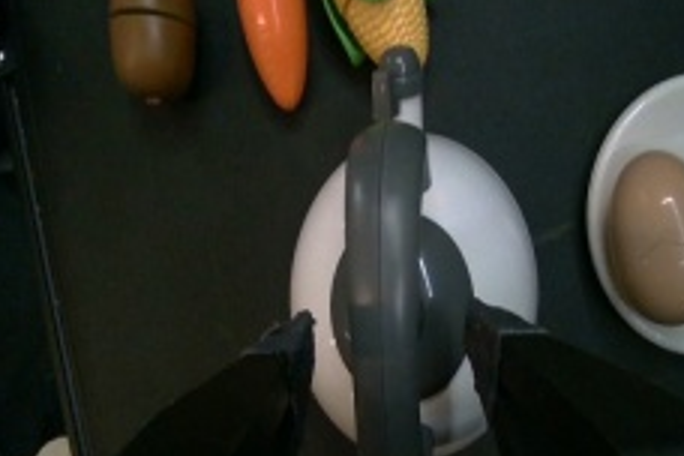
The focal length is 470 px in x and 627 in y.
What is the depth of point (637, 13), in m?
0.217
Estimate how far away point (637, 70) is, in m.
0.217
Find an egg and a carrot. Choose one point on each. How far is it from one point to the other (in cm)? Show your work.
Egg: at (679, 217), depth ≈ 17.8 cm
Carrot: at (277, 25), depth ≈ 20.3 cm
Difference in the image plane ≈ 17.1 cm
Depth difference = 20.3 - 17.8 = 2.5 cm
Straight-line distance = sqrt(difference in the image plane^2 + depth difference^2) = sqrt(17.1^2 + 2.5^2) = 17.3 cm
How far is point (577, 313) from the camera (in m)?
0.219
